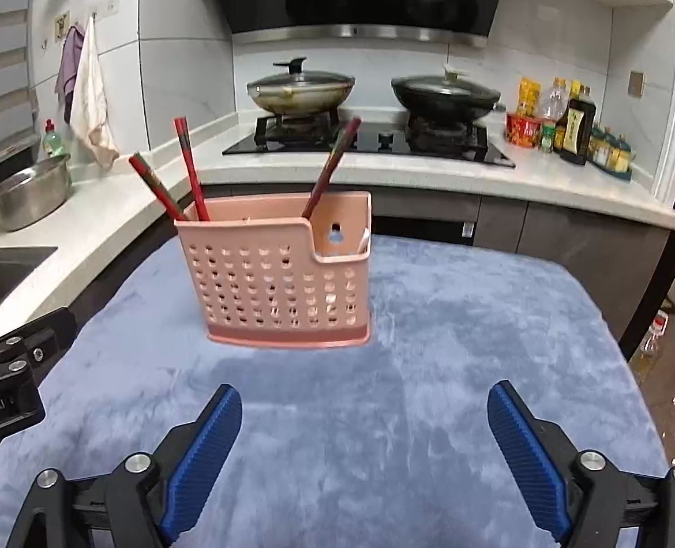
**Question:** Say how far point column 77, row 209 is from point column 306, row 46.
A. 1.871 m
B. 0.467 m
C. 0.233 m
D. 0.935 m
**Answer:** D.

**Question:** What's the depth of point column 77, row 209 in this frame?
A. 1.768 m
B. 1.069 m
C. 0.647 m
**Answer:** C.

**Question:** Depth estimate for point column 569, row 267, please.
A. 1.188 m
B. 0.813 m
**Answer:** B.

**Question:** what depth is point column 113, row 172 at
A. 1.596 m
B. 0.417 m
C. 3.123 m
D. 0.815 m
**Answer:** D.

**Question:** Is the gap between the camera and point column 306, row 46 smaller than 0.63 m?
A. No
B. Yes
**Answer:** A.

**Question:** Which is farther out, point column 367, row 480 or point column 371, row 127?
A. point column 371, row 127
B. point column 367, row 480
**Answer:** A.

